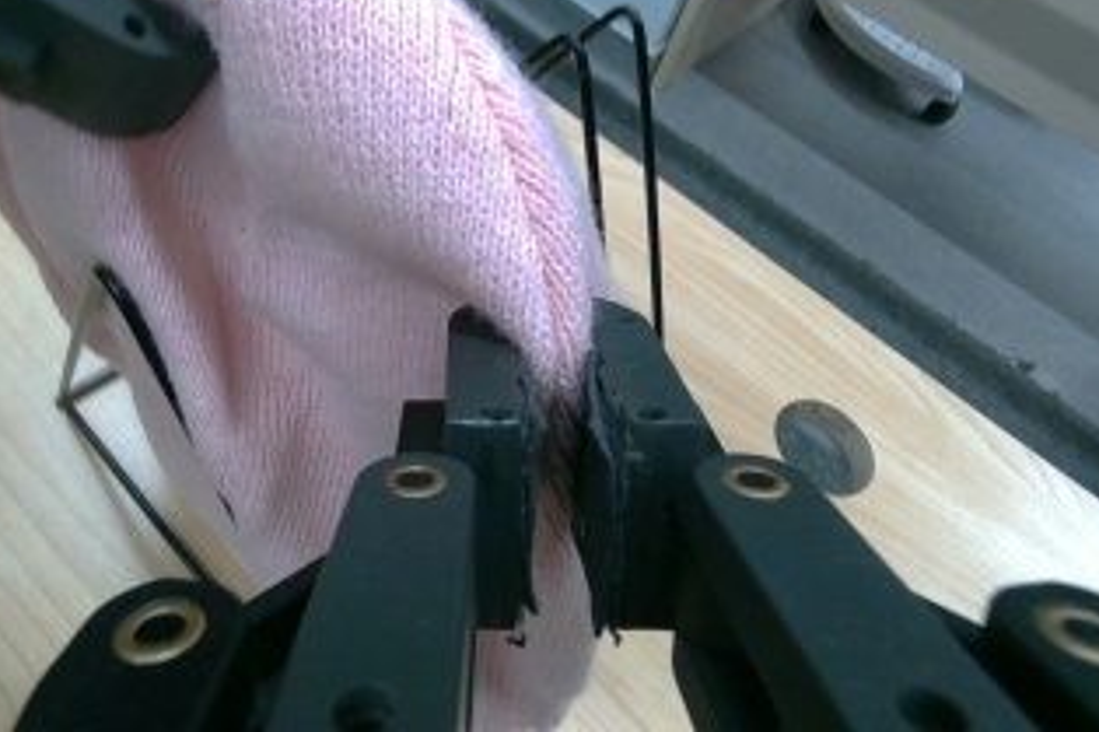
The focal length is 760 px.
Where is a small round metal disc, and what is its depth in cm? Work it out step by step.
Location: (820, 450)
Edges: (781, 409), (870, 482)
Apparent size = sqrt((870 - 781)^2 + (482 - 409)^2) = 115 px
Real size ≈ 5.1 cm
Distance = focal length * real size / apparent size = 760 * 5.1 / 115 = 33.7 cm
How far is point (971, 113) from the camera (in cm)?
166.5
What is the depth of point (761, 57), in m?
1.64
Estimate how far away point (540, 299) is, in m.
0.09
